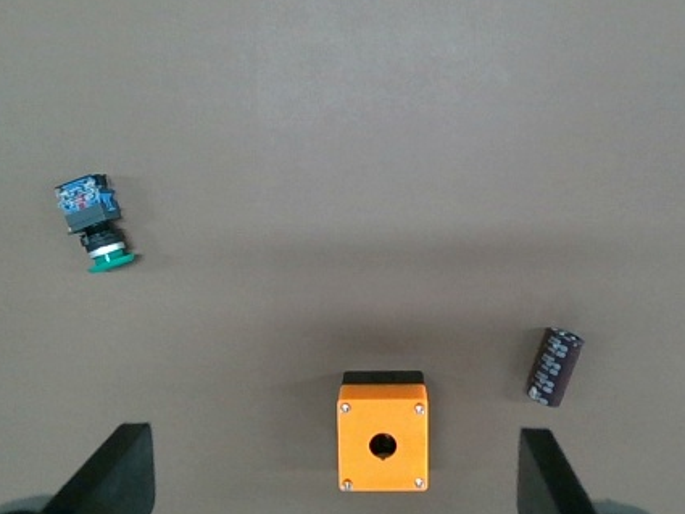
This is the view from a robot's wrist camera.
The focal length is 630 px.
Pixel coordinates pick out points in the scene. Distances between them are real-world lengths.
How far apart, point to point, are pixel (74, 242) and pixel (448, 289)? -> Somewhere around 327mm.
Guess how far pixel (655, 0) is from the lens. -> I'd estimate 479mm.
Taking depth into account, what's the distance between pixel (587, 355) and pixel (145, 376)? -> Estimated: 392mm.
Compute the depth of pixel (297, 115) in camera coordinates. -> About 520mm.
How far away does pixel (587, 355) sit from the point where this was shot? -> Pixel (587, 355) sits about 541mm away.
